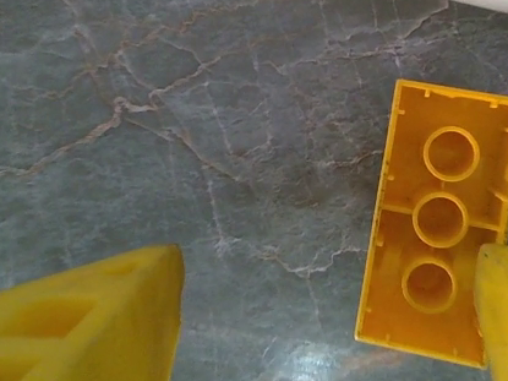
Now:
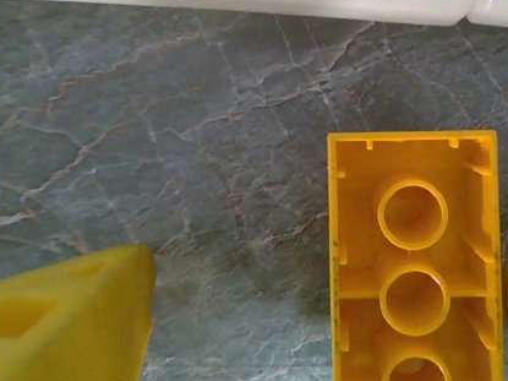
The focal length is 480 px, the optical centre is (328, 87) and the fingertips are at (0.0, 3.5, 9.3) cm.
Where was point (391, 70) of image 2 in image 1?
[454, 47]
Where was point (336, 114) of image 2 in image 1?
[403, 74]
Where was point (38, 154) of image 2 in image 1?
[168, 64]
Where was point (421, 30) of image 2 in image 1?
[486, 18]
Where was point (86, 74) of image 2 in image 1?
[214, 8]
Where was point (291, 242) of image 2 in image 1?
[348, 169]
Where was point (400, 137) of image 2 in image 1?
[453, 93]
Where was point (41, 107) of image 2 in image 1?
[176, 28]
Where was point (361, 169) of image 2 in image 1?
[417, 114]
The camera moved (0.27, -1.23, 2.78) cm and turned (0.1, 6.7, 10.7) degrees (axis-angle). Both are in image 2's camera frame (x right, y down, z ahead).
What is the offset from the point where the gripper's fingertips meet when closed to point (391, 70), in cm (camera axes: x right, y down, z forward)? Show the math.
Same point in image 1: (454, 47)
Lens distortion: small
Without the rotation = (454, 47) rotated by (-0.1, -6.7, -10.7) degrees = (387, 32)
Shift in y = 32 − 70 = -38 px
Pixels from centre = 32 − 87 = -55 px
Depth = (focal length × move down − pixels from centre × move ahead) / shift = (480 × (-1.23) − (-55) × 2.78) / (-38) = (-590.4 − (-152.9)) / (-38) = -437.5 / (-38) = 11.5 cm
Right of the camera = (x − centre x) × depth / focal length = (391 − 328) × 11.5 / 480 = 1.5 cm
Down from the camera = (y − centre y) × depth / focal length = (70 − 87) × 11.5 / 480 = -0.4 cm
From the fingertips = (right, down, depth) − fingertips = (1.5, -0.4, 11.5) − (0.0, 3.5, 9.3) = (1.5, -3.9, 2.2) cm
Between the fingers? no
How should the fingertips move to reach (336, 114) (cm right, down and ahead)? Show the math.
Same point in image 1: (403, 74)
Lens distortion: small
Without the rotation = (403, 74) rotated by (-0.1, -6.7, -10.7) degrees = (343, 67)
Shift in y = 67 − 114 = -47 px
Pixels from centre = 67 − 87 = -20 px
Depth = (focal length × move down − pixels from centre × move ahead) / shift = (480 × (-1.23) − (-20) × 2.78) / (-47) = (-590.4 − (-55.6)) / (-47) = -534.8 / (-47) = 11.4 cm
Right of the camera = (x − centre x) × depth / focal length = (336 − 328) × 11.4 / 480 = 0.2 cm
Down from the camera = (y − centre y) × depth / focal length = (114 − 87) × 11.4 / 480 = 0.6 cm
From the fingertips = (right, down, depth) − fingertips = (0.2, 0.6, 11.4) − (0.0, 3.5, 9.3) = (0.2, -2.9, 2.1) cm
Between the fingers? no
